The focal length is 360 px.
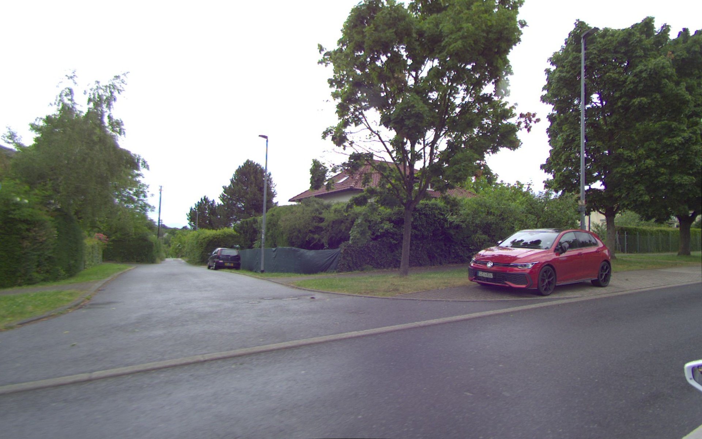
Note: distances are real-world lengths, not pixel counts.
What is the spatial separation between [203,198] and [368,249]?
156 feet

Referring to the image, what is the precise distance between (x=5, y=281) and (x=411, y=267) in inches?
537

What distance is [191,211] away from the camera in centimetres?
5338

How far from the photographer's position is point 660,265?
46.6 feet

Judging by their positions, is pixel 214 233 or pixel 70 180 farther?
pixel 214 233

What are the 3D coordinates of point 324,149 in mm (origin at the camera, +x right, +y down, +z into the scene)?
(-800, -1932, 10026)

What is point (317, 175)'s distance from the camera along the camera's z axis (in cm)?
1085

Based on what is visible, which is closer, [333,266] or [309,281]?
[309,281]

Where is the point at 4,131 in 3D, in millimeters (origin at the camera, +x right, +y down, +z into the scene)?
(-14638, -3648, 15113)

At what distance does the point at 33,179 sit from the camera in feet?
44.0

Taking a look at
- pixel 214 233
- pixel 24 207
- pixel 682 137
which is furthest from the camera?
pixel 214 233

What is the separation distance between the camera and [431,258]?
17067mm

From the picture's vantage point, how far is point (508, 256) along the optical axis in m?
7.99

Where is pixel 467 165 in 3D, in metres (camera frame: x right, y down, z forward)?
(2.66, -1.26, 8.41)

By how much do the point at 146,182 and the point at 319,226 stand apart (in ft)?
105

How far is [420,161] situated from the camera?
11.0 meters

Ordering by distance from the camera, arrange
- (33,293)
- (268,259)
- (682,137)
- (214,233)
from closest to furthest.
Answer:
(33,293)
(682,137)
(268,259)
(214,233)

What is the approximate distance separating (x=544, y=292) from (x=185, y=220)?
5466cm

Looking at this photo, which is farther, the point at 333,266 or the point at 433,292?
the point at 333,266

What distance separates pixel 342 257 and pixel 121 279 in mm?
7721

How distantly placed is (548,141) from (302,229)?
43.7 ft

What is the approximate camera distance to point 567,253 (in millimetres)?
8444

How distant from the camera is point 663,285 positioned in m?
9.41
